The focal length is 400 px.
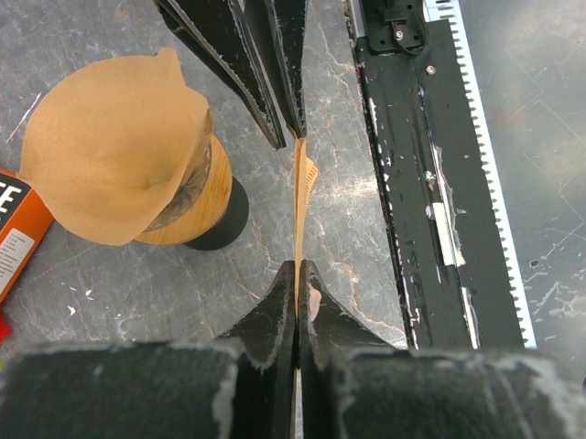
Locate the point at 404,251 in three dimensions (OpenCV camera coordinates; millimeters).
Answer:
(121, 35, 429)

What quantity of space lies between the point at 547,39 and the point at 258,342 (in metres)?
0.55

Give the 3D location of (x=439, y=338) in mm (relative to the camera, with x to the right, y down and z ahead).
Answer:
(156, 127, 413)

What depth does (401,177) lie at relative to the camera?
441 millimetres

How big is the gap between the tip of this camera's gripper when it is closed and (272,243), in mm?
287

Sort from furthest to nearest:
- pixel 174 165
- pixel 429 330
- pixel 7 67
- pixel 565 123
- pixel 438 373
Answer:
pixel 7 67
pixel 565 123
pixel 429 330
pixel 174 165
pixel 438 373

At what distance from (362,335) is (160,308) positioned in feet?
1.26

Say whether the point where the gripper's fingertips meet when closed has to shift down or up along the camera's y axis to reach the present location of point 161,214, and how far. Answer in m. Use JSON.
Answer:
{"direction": "up", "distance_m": 0.022}

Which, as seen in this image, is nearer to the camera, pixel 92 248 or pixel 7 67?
pixel 92 248

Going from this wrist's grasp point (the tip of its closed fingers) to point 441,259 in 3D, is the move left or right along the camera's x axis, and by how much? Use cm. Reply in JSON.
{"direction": "right", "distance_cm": 16.0}

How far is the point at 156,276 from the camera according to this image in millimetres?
433

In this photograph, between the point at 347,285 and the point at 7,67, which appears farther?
the point at 7,67

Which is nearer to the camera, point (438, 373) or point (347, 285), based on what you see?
point (438, 373)

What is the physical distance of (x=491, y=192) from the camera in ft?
1.42

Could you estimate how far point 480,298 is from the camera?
41.6cm

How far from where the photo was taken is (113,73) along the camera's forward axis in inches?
9.21

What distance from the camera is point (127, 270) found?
0.43m

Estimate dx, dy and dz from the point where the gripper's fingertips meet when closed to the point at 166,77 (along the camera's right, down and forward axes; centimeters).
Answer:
(-7.6, -10.2, 8.3)

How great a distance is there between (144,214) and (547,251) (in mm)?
415

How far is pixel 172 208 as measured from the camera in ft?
0.76

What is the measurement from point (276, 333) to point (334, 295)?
35.1 centimetres

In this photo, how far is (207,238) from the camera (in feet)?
1.31

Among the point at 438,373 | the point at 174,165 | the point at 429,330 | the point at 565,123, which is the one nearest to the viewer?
the point at 438,373

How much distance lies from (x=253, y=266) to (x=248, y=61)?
308 mm

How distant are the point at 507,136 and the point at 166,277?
414 mm

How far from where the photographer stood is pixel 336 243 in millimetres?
433

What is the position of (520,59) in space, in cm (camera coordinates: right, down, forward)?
(26.8, -18.8, 45.6)
